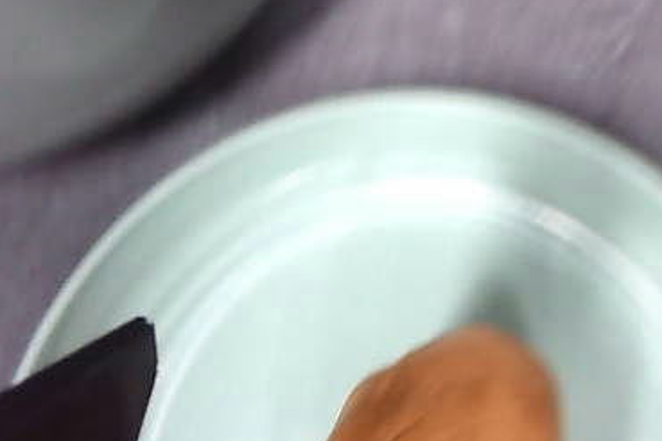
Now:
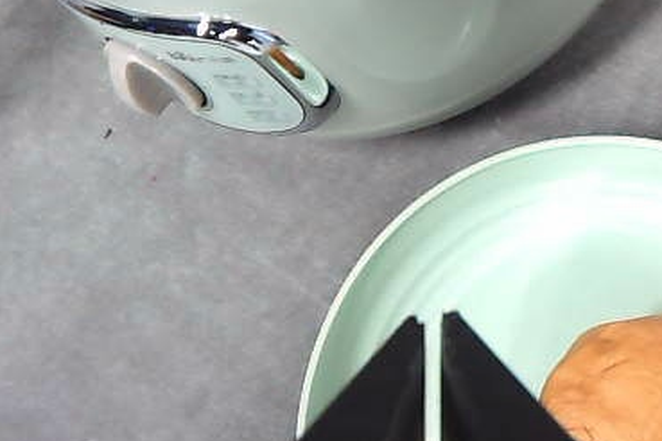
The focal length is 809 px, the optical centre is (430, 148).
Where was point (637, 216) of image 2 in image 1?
[409, 197]
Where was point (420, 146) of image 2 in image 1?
[110, 159]
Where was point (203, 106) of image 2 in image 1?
out of view
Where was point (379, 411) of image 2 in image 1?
on the gripper
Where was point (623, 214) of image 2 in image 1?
[390, 198]
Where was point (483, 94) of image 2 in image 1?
[174, 71]
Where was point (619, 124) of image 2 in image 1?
[370, 81]
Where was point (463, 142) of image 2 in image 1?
[169, 143]
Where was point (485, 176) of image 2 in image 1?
[197, 185]
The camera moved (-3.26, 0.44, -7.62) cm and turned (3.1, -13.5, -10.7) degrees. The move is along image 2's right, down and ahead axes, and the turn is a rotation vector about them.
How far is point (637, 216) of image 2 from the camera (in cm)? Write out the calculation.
In image 1: (409, 197)
Lens distortion: small
Without the rotation = (409, 197) rotated by (-3.1, 13.5, 10.7) degrees = (588, 256)
Shift in x = 588 - 637 = -49 px
Pixels from centre = 588 - 430 = 158 px
Depth = (focal length * move right - pixels from centre * move ahead) / shift = (809 * (-3.26) - 158 * (-7.62)) / (-49) = (-2637.34 - (-1203.96)) / (-49) = -1433.38 / (-49) = 29.3 cm
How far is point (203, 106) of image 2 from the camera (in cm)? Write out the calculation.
In image 1: out of view, so can't triangulate
Depth by eye ~ 30.4 cm
